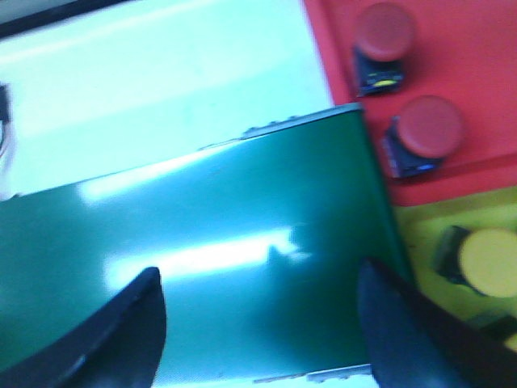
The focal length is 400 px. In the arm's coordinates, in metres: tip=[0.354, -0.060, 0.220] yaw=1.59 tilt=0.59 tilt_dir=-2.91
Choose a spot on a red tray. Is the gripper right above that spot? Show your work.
Red tray: at (462, 60)
Going straight down, the gripper lands at: (294, 281)
Offset right in the image ≈ 0.132 m
Offset up in the image ≈ 0.163 m
Image right, in the arm's axes = (cos(yaw), sin(yaw)) = (cos(1.59), sin(1.59)) = (-0.019, 1.000)
Image up, in the arm's axes = (-sin(yaw), cos(yaw)) = (-1.000, -0.019)
Move = offset right × image right + offset up × image up = 0.132 × (-0.019, 1.000) + 0.163 × (-1.000, -0.019) = (-0.166, 0.129) m
New position = tip + move = (0.354, -0.060) + (-0.166, 0.129) = (0.188, 0.069) m
Distance to move = √((-0.166)² + 0.129²) = 0.210 m
Lined up (within 0.02 m)? 0.210 ≥ 0.02, so no
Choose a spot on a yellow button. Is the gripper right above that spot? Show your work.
Yellow button: at (489, 250)
Going straight down, the gripper lands at: (294, 281)
Offset right in the image ≈ 0.107 m
Offset up in the image ≈ 0.015 m
Image right, in the arm's axes = (cos(yaw), sin(yaw)) = (cos(1.59), sin(1.59)) = (-0.019, 1.000)
Image up, in the arm's axes = (-sin(yaw), cos(yaw)) = (-1.000, -0.019)
Move = offset right × image right + offset up × image up = 0.107 × (-0.019, 1.000) + 0.015 × (-1.000, -0.019) = (-0.017, 0.107) m
New position = tip + move = (0.354, -0.060) + (-0.017, 0.107) = (0.337, 0.047) m
Distance to move = √((-0.017)² + 0.107²) = 0.108 m
Lined up (within 0.02 m)? 0.108 ≥ 0.02, so no
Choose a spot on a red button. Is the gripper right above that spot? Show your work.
Red button: at (384, 28)
Going straight down, the gripper lands at: (294, 281)
Offset right in the image ≈ 0.062 m
Offset up in the image ≈ 0.151 m
Image right, in the arm's axes = (cos(yaw), sin(yaw)) = (cos(1.59), sin(1.59)) = (-0.019, 1.000)
Image up, in the arm's axes = (-sin(yaw), cos(yaw)) = (-1.000, -0.019)
Move = offset right × image right + offset up × image up = 0.062 × (-0.019, 1.000) + 0.151 × (-1.000, -0.019) = (-0.152, 0.059) m
New position = tip + move = (0.354, -0.060) + (-0.152, 0.059) = (0.202, -0.001) m
Distance to move = √((-0.152)² + 0.059²) = 0.163 m
Lined up (within 0.02 m)? 0.163 ≥ 0.02, so no
